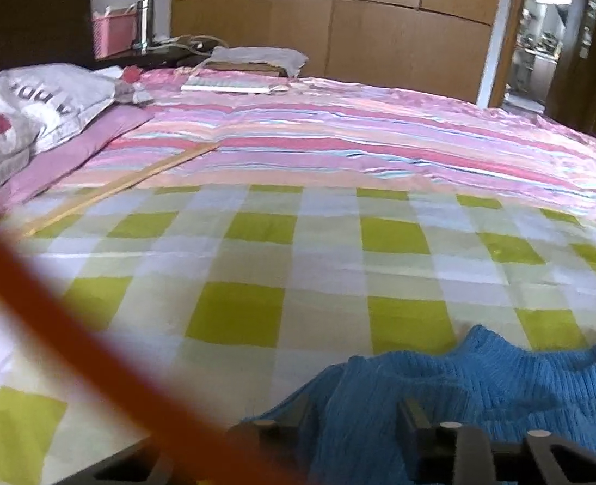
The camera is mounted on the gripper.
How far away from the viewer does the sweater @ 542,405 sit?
176 mm

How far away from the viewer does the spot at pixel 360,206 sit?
394 mm

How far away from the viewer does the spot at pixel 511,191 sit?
471 mm

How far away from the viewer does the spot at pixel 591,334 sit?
241 mm

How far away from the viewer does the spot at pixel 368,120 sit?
703 mm

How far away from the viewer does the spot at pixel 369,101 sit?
821 mm

